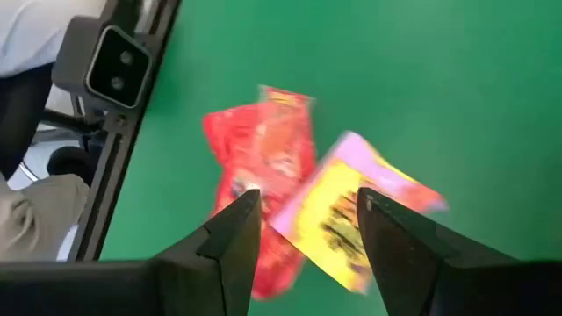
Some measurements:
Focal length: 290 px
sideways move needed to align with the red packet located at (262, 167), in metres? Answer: 0.022 to the left
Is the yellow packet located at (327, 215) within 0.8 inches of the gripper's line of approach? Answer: No.
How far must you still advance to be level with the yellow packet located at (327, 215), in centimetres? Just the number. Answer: 6.1
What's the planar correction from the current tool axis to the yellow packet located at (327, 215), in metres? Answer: 0.019 to the right, 0.043 down
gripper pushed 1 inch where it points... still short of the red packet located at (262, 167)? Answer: Yes.
